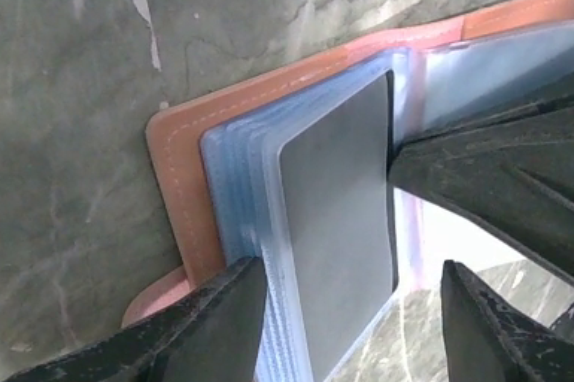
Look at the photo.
Prompt: How far are the fingers' ends from the card holder at [178, 181] (meters)? Return JSON.
Response: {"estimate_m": 0.054}

Prompt: what's the side-to-side gap from the fingers to the credit card at [336, 221]
Answer in meters. Return JSON. Use signs: + is right.
Response: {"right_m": -0.013}

